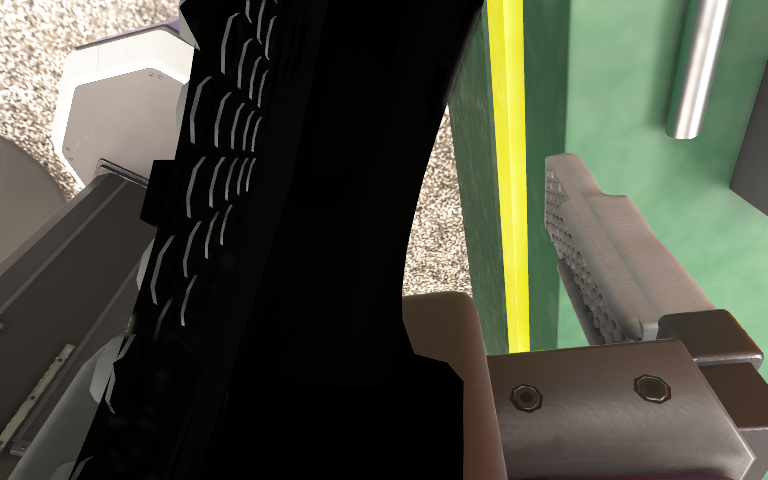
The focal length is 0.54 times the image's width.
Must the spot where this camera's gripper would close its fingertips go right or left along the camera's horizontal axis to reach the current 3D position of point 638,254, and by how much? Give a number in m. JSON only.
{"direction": "right", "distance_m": 0.047}

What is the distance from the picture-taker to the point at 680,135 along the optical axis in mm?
226

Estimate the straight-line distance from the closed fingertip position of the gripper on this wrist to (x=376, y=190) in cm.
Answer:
12.3

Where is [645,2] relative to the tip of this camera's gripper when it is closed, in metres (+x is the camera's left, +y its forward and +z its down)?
(-0.114, 0.043, -0.102)

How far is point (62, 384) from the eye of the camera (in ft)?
1.912

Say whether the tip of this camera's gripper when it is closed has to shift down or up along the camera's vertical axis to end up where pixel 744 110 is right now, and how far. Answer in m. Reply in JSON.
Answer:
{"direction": "up", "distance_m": 0.061}

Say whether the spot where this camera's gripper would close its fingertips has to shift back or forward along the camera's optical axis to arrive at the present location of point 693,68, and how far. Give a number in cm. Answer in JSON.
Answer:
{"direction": "forward", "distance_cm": 4.8}

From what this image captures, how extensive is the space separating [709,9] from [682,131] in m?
0.059

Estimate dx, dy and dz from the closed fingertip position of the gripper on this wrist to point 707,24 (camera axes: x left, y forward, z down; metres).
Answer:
(-0.137, 0.035, -0.088)

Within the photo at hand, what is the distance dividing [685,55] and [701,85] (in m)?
0.017

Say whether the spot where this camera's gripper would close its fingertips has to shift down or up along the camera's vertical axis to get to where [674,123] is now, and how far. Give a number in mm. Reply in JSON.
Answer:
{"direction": "up", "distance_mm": 51}

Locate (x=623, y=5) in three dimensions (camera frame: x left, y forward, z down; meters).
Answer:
(-0.114, 0.201, -0.111)

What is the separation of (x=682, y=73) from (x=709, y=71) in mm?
11

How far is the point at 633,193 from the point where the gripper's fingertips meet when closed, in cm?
18.0

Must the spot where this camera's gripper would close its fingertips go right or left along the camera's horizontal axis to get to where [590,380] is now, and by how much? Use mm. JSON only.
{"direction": "right", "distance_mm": 21}

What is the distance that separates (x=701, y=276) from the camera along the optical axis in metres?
0.305

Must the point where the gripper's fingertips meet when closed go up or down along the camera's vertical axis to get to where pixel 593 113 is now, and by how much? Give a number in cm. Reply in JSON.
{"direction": "up", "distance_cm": 5.9}

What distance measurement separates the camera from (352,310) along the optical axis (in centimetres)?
3.0

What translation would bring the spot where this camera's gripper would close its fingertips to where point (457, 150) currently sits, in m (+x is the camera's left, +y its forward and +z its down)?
(-0.149, 0.759, -0.183)

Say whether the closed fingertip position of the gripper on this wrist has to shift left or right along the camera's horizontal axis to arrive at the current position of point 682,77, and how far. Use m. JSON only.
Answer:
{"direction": "right", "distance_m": 0.139}
